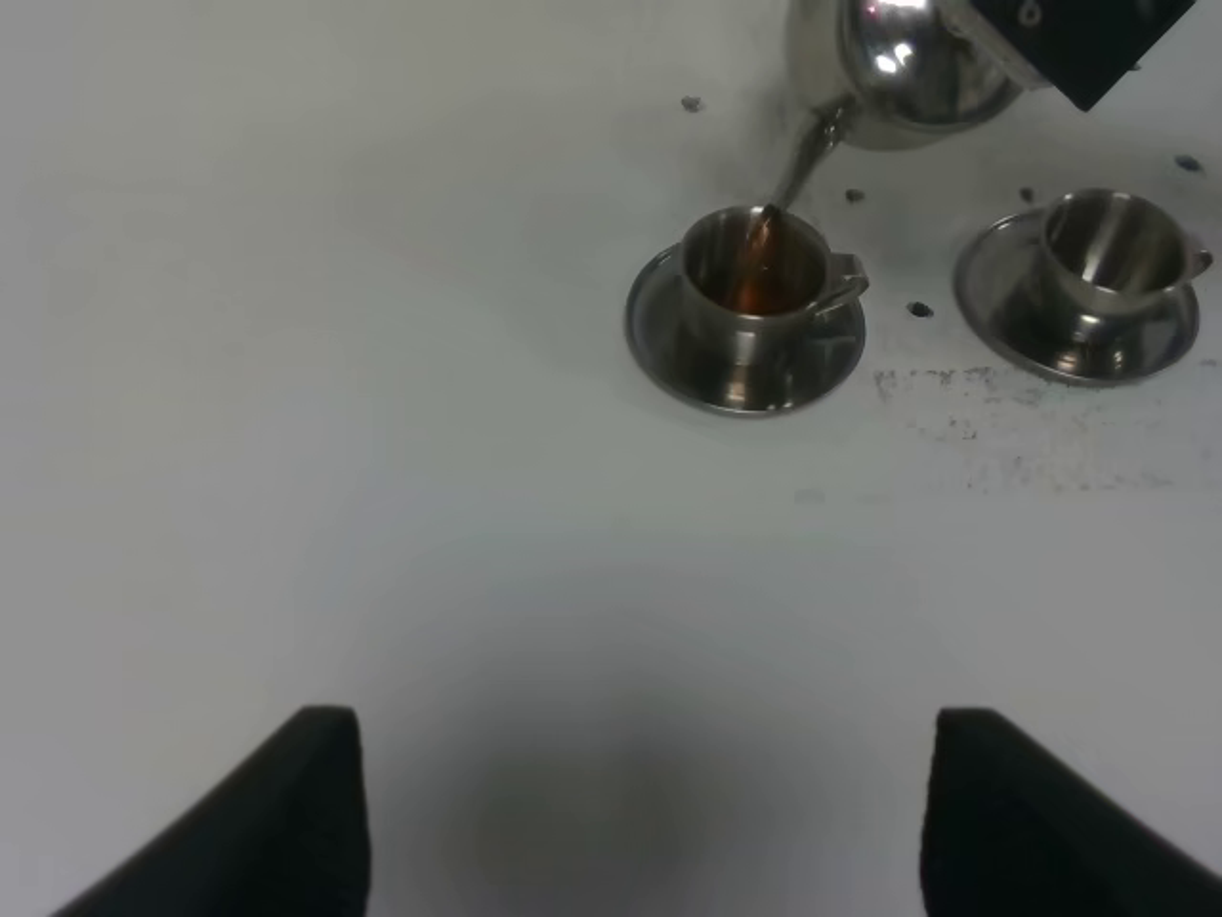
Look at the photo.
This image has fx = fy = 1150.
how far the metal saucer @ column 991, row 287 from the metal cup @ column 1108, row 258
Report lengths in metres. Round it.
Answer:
about 0.04 meters
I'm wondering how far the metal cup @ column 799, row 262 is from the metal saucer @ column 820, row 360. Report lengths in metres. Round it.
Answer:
about 0.04 meters
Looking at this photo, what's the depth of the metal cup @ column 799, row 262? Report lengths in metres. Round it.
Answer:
about 0.43 meters
